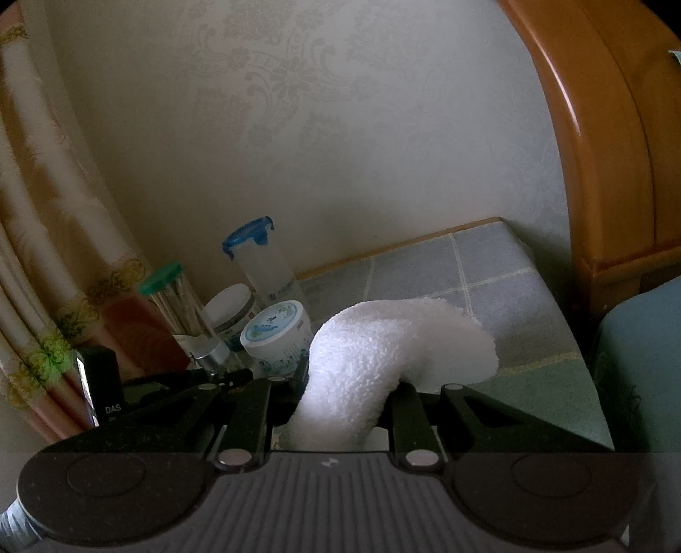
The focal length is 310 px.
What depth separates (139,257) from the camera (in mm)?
538

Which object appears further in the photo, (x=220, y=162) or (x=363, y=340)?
(x=220, y=162)

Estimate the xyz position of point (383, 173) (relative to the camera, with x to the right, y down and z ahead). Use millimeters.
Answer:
(92, -208, 519)

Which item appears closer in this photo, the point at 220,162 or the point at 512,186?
the point at 512,186

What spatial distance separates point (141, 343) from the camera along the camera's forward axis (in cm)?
55.2

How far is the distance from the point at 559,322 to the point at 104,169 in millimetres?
934

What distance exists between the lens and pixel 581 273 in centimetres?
35.2

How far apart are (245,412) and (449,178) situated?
20.82 inches

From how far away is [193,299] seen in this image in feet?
1.301

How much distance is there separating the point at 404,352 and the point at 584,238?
39.9 cm

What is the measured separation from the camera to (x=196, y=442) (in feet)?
0.210

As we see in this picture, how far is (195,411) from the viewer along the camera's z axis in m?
0.072

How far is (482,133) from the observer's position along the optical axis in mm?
438

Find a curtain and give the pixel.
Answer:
[46, 238]

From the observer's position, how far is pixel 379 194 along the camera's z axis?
21.26 inches

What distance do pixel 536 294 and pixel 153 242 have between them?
0.786 metres

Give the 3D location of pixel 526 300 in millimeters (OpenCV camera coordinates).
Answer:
(219, 7, 310)

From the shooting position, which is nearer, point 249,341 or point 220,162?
point 249,341

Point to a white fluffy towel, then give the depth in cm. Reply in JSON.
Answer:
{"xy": [382, 353], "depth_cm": 9.7}
